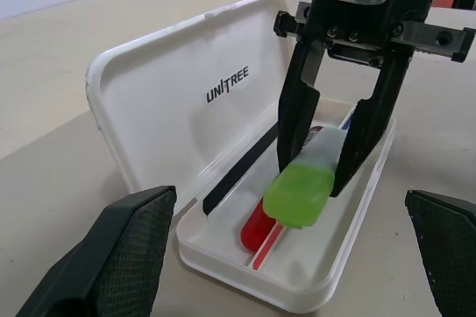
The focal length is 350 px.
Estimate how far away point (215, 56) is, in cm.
21.3
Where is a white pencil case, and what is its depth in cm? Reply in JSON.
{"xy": [277, 285], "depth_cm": 15.5}
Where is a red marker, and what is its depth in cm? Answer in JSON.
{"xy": [253, 228], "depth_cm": 19.1}
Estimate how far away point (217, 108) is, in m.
0.225
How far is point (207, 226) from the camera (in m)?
0.204
